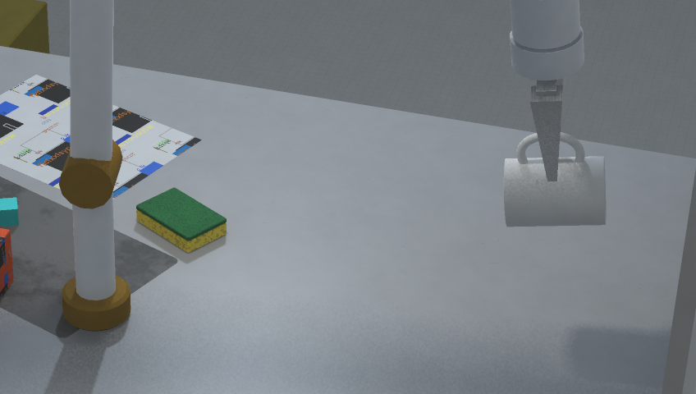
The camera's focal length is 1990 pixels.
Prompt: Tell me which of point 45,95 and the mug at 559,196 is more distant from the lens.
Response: Point 45,95

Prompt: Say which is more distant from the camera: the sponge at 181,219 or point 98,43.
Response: The sponge at 181,219

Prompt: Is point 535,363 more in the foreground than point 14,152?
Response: Yep

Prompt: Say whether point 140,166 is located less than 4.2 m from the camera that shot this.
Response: Yep

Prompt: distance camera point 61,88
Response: 2.80 m

